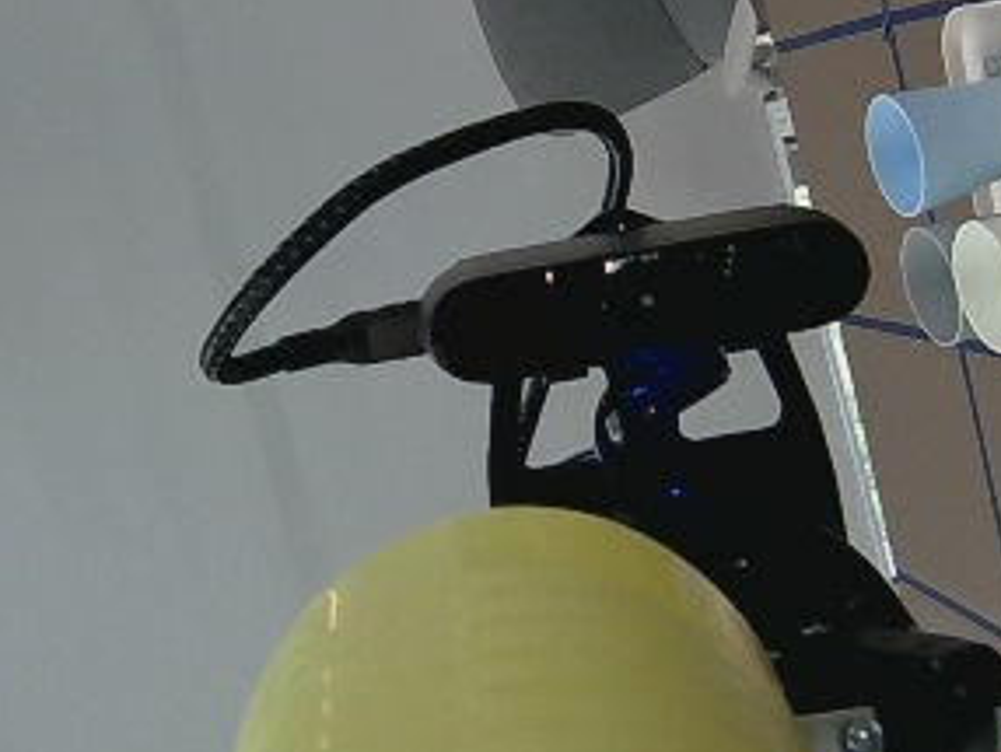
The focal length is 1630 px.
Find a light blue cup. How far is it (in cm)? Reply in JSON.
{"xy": [943, 145], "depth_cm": 96.2}
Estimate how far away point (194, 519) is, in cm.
229.0
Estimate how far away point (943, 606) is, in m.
1.357
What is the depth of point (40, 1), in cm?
217.6
